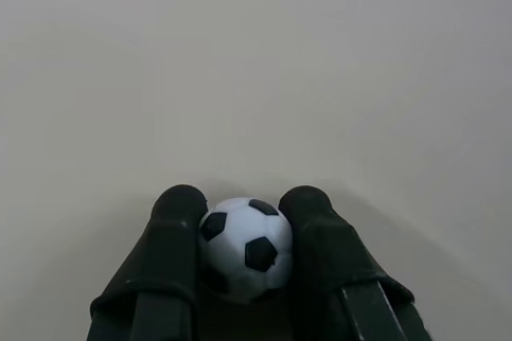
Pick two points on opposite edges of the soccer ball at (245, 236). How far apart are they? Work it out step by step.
Real size: about 2.0 cm
Endpoints: (245, 198), (245, 303)
Size in the image = 303 - 198 = 105 px
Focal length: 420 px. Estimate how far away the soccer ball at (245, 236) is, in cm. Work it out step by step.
Distance from the camera = focal length * real size / size in the image = 420 * 2.0 / 105 = 8.0 cm
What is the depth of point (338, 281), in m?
0.062
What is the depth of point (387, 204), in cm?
10.8
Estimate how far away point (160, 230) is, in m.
0.072
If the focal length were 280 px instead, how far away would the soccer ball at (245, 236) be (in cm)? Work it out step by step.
Distance from the camera = focal length * real size / size in the image = 280 * 2.0 / 105 = 5.3 cm
